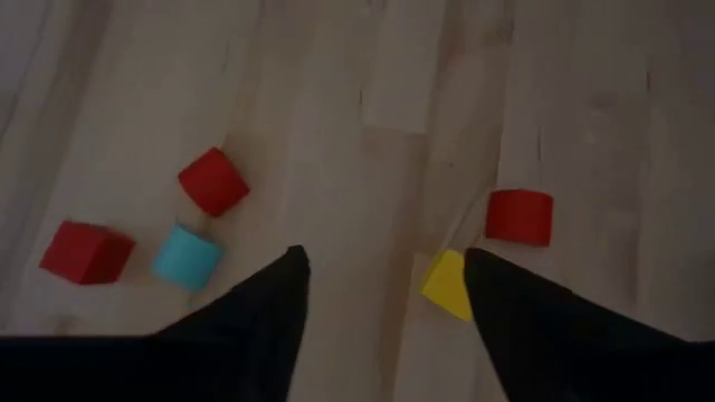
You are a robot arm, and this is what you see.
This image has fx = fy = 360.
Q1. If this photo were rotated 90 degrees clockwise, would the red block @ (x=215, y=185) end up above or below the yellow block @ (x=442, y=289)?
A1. Above.

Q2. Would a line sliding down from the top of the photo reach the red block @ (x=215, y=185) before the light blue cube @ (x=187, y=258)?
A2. Yes.

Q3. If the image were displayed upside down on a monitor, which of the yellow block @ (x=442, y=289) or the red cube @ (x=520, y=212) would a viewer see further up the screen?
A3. The yellow block.

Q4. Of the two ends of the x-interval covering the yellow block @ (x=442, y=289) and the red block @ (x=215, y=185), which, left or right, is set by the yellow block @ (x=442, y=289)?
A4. Right.

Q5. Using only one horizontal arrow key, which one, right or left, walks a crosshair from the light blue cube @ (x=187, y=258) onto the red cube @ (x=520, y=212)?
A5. Right.

